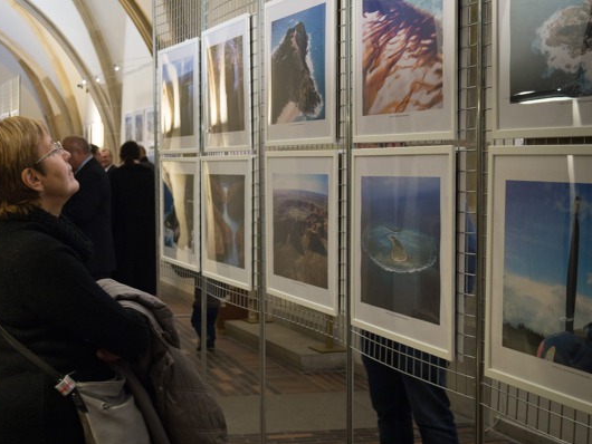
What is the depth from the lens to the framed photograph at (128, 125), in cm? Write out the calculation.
Opposite edges: (127, 113), (127, 141)
Actual span across the line of sight ≈ 38.1 cm
Span in pixels = 141 − 113 = 28 px
Focal length ≈ 1050 px
Depth = focal length × actual span ÷ span in pixels = 1050 × 38.1 ÷ 28 = 1428.8 cm
